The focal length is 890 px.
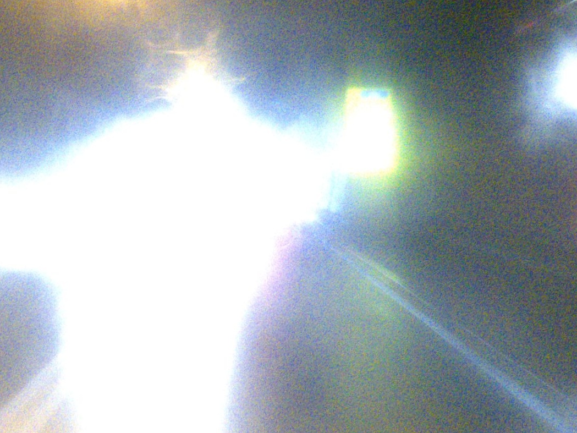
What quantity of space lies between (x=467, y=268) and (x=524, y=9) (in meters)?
20.1

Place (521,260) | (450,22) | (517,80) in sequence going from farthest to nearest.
(450,22) → (521,260) → (517,80)

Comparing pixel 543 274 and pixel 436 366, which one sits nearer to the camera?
pixel 543 274

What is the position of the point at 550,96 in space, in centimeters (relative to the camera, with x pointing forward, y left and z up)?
(1380, -405, 177)

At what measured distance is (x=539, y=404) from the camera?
20.4ft

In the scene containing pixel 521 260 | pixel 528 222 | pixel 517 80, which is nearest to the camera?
pixel 517 80

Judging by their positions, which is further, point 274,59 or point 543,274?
point 274,59

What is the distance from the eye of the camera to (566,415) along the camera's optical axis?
5.98 metres

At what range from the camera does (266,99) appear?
1302 inches

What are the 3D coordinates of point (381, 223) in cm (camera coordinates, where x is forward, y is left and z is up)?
(3334, -348, -24)

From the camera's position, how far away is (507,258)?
53.4 ft

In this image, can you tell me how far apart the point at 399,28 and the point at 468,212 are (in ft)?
22.8

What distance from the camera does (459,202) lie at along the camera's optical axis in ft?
109

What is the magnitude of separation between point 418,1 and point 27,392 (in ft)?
93.1

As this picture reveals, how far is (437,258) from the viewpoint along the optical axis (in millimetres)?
32988

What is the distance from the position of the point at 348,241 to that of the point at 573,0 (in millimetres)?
20325

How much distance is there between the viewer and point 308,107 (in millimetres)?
33134

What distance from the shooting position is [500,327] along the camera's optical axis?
376 inches

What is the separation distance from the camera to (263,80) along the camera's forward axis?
33135 mm

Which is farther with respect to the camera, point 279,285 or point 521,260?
point 279,285

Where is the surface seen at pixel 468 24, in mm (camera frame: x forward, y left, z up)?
(32351, -6584, 6679)

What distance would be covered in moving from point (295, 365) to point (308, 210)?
215 inches

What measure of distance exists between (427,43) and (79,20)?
1537 centimetres
